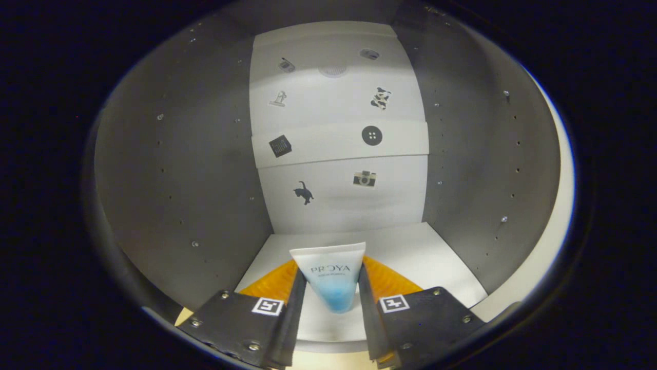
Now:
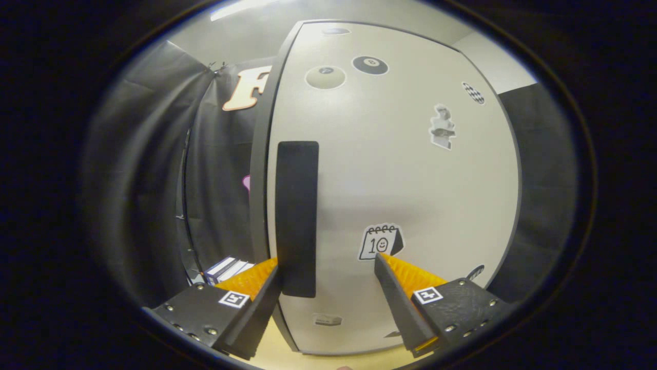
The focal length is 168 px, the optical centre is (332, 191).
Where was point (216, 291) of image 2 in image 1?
on the gripper
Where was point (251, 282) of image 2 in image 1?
on the gripper
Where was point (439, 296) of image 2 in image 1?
on the gripper
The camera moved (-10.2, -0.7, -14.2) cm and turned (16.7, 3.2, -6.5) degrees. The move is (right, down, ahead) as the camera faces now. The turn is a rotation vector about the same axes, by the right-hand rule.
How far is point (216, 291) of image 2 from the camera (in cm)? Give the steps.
Match in image 1: it moves with the camera, so can't triangulate
Depth: about 6.4 cm
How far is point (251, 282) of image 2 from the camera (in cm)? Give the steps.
Match in image 1: it moves with the camera, so can't triangulate
Depth: about 8.8 cm
